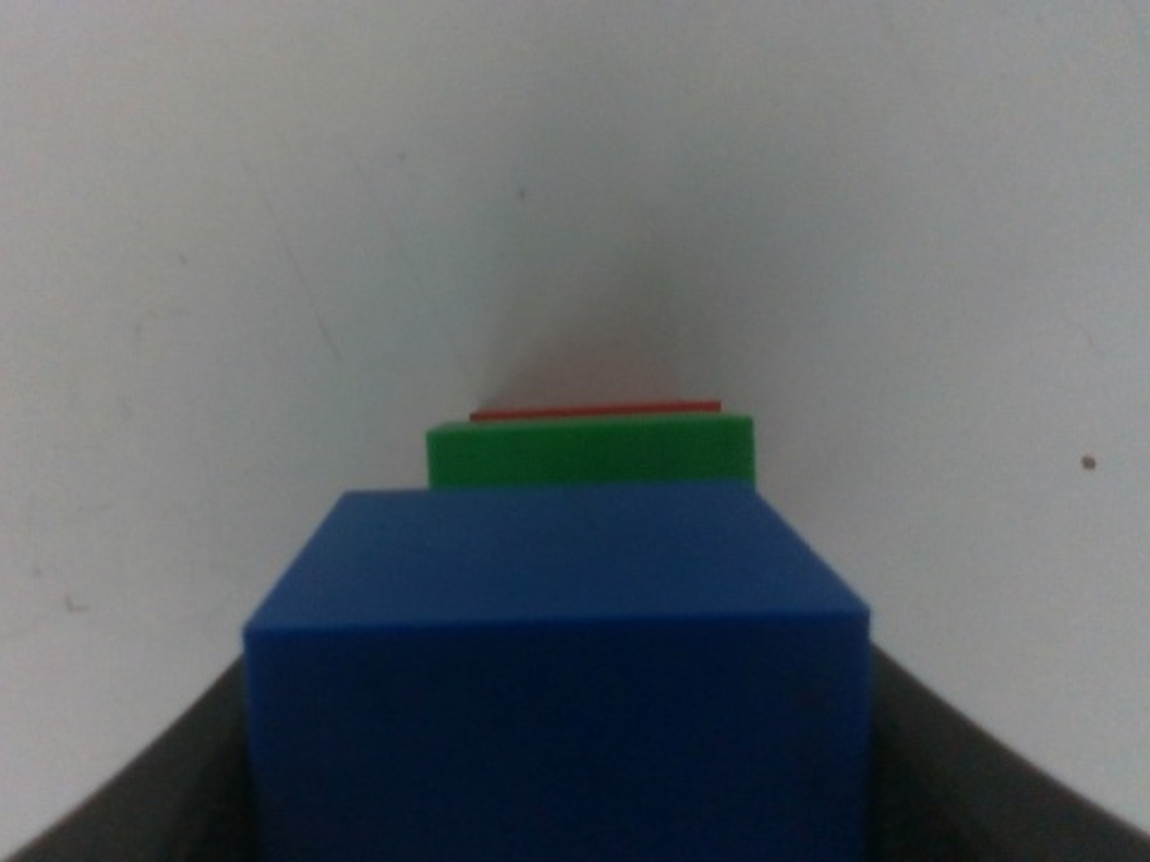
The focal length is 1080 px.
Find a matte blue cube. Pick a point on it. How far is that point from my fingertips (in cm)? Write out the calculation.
Where the fingertips would meet: at (555, 714), depth ≈ 11.9 cm
Matte blue cube: at (559, 662), depth ≈ 9.4 cm
Forward = object depth - fingertip depth = 9.4 - 11.9 = -2.5 cm
Right of the fingertips ≈ 0.0 cm
Down from the fingertips ≈ -1.1 cm
Total distance = √(forward² + right² + down²) = √((-2.5)² + 0.0² + (-1.1)²) = 2.7 cm
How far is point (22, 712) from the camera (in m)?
0.26
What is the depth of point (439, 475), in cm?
17.1
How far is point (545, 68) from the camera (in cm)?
25.8
